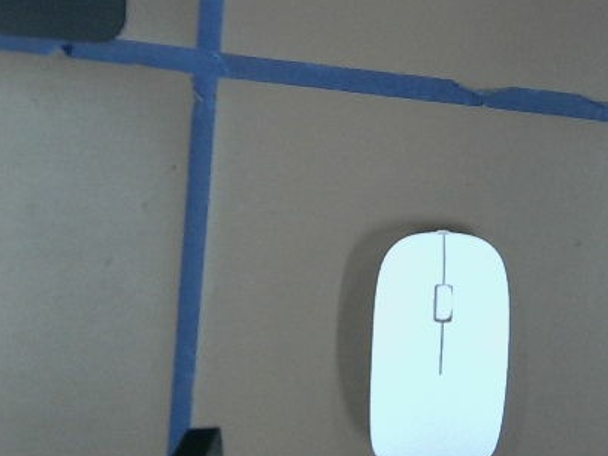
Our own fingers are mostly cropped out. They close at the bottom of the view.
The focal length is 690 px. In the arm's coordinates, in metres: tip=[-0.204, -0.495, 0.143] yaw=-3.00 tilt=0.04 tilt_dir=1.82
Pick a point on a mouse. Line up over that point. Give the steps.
Mouse: at (442, 311)
Going straight down, the gripper lands at: (405, 277)
Gap right in the image ~ 0.015 m
Gap up in the image ~ -0.014 m
Image right, in the arm's axes = (cos(yaw), sin(yaw)) = (cos(-3.00), sin(-3.00)) = (-0.990, -0.141)
Image up, in the arm's axes = (-sin(yaw), cos(yaw)) = (0.141, -0.990)
Move = gap right * image right + gap up * image up = 0.015 * (-0.990, -0.141) + (-0.014) * (0.141, -0.990) = (-0.017, 0.012) m
Goal = tip + move = (-0.204, -0.495) + (-0.017, 0.012) = (-0.221, -0.483) m
Length of the move = sqrt((-0.017)**2 + 0.012**2) = 0.021 m
Lined up before moving (within 0.02 m)? 0.021 >= 0.02, so no
